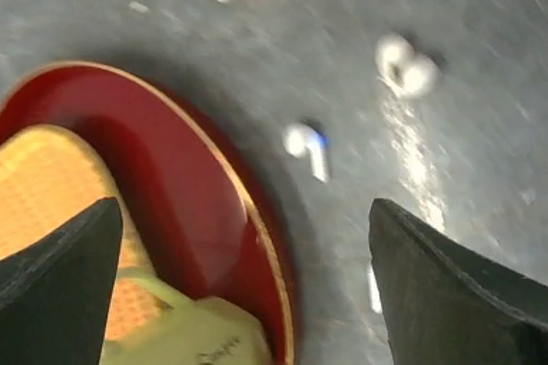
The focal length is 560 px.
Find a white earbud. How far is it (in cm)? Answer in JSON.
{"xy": [303, 139], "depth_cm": 28.4}
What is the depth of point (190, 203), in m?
0.348
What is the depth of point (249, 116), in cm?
31.3
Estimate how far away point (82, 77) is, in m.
0.371
